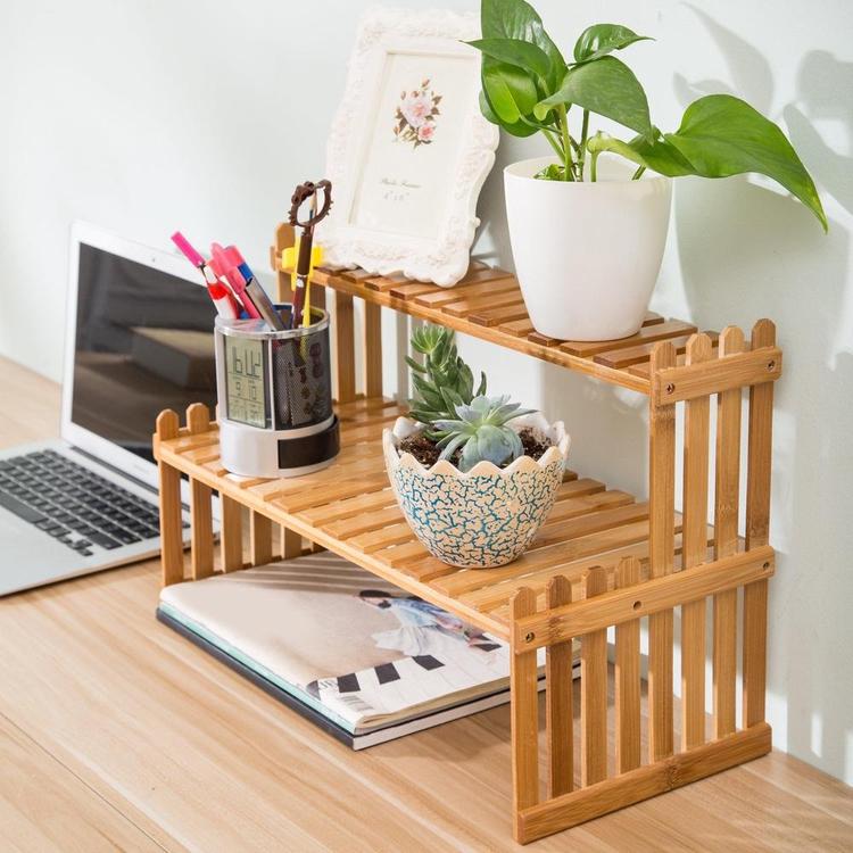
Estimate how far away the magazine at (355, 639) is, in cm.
224.1
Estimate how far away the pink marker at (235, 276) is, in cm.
224.4
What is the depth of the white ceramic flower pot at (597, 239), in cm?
203.9
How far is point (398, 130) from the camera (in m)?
2.27
